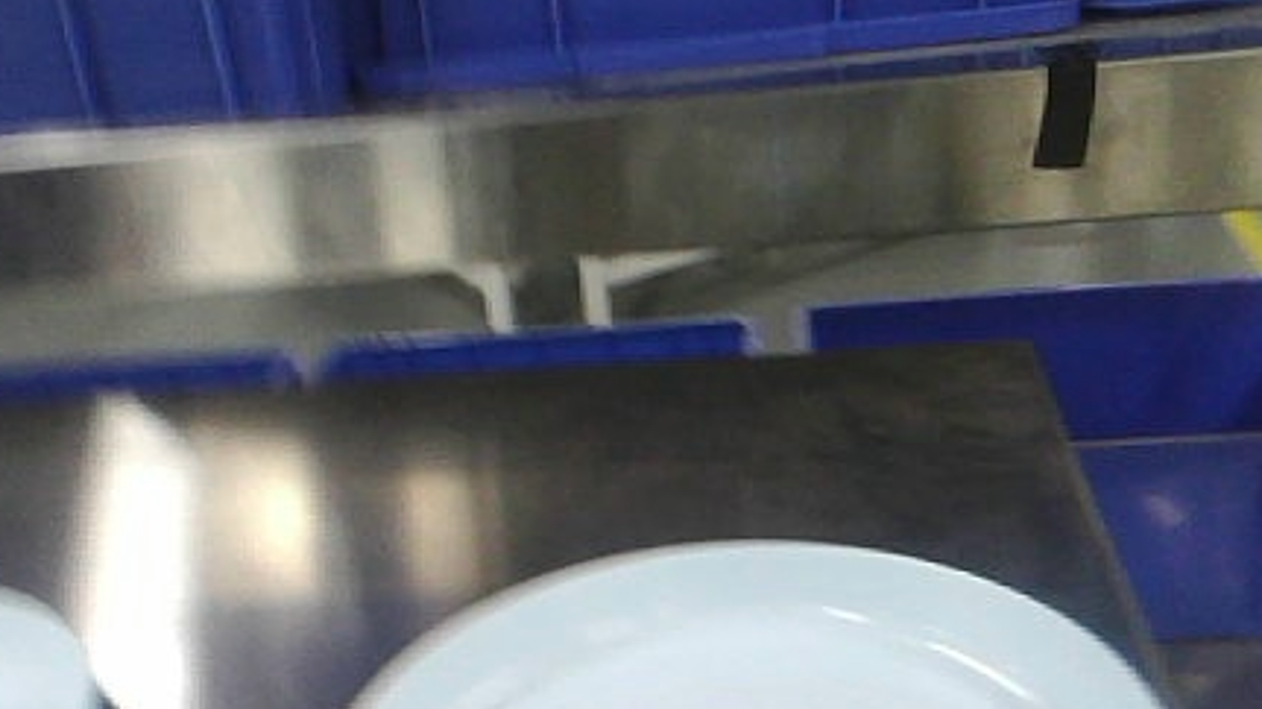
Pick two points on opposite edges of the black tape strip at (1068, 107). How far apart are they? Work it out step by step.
Actual span ≈ 4.5 cm
Opposite edges: (1058, 168), (1078, 47)
Apparent span = √((1078 − 1058)² + (168 − 47)²) = 123 px
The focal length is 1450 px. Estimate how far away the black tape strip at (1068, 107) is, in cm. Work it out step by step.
Distance from the camera = focal length × actual span / apparent span = 1450 × 4.5 / 123 = 53.0 cm
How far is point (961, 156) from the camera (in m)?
0.537
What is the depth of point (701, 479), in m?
0.491
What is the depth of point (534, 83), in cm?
69.3
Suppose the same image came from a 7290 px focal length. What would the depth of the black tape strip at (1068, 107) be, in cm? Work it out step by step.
Distance from the camera = focal length × actual span / apparent span = 7290 × 4.5 / 123 = 266.7 cm
